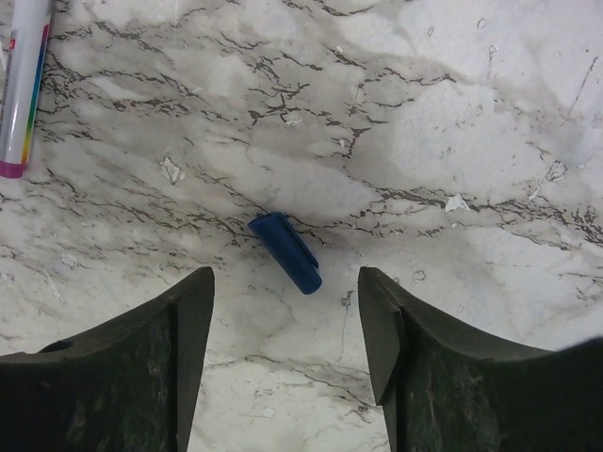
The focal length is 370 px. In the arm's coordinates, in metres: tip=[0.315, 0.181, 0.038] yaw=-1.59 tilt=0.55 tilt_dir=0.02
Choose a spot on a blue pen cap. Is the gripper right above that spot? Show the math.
Blue pen cap: at (273, 228)
Where the gripper would land: (287, 262)
Error right in the image ~ -0.005 m
Error up in the image ~ 0.015 m
Image right, in the arm's axes = (cos(yaw), sin(yaw)) = (cos(-1.59), sin(-1.59)) = (-0.019, -1.000)
Image up, in the arm's axes = (-sin(yaw), cos(yaw)) = (1.000, -0.019)
Move = error right * image right + error up * image up = -0.005 * (-0.019, -1.000) + 0.015 * (1.000, -0.019) = (0.015, 0.005) m
Goal = tip + move = (0.315, 0.181) + (0.015, 0.005) = (0.330, 0.186) m
Distance to move = sqrt(0.015**2 + 0.005**2) = 0.016 m
Lined up (within 0.02 m)? 0.016 < 0.02, so yes
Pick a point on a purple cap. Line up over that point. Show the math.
Purple cap: at (9, 169)
Where the gripper would land: (287, 262)
Error right in the image ~ -0.112 m
Error up in the image ~ 0.040 m
Image right, in the arm's axes = (cos(yaw), sin(yaw)) = (cos(-1.59), sin(-1.59)) = (-0.019, -1.000)
Image up, in the arm's axes = (-sin(yaw), cos(yaw)) = (1.000, -0.019)
Move = error right * image right + error up * image up = -0.112 * (-0.019, -1.000) + 0.040 * (1.000, -0.019) = (0.042, 0.111) m
Goal = tip + move = (0.315, 0.181) + (0.042, 0.111) = (0.357, 0.292) m
Distance to move = sqrt(0.042**2 + 0.111**2) = 0.119 m
Lined up before moving (within 0.02 m)? 0.119 >= 0.02, so no
